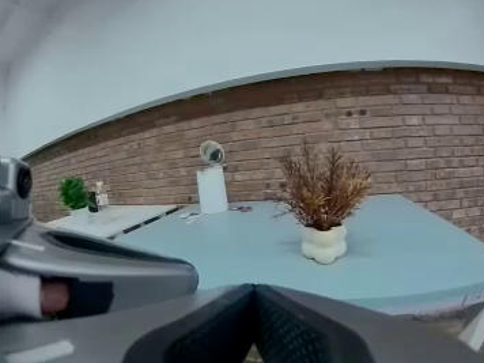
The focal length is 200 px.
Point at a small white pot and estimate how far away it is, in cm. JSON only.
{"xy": [322, 246], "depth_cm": 42.0}
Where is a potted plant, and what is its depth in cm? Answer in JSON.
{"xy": [71, 189], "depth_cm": 86.9}
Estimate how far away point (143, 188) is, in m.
1.37
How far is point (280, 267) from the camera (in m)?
0.44
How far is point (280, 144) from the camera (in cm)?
108.3
